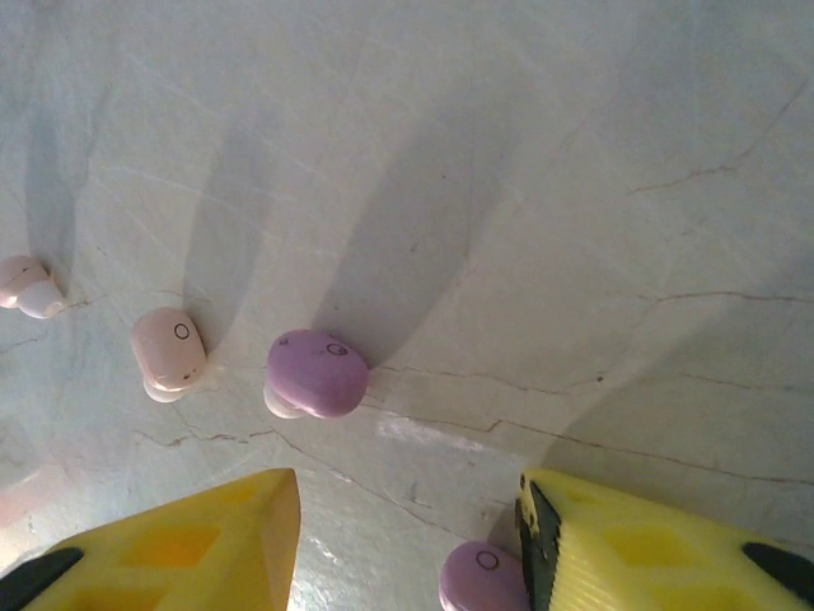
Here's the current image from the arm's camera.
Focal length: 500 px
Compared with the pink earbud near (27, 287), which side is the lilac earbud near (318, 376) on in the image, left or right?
right
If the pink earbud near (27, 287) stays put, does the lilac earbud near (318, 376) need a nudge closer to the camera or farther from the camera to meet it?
farther
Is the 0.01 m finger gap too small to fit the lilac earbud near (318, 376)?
Yes
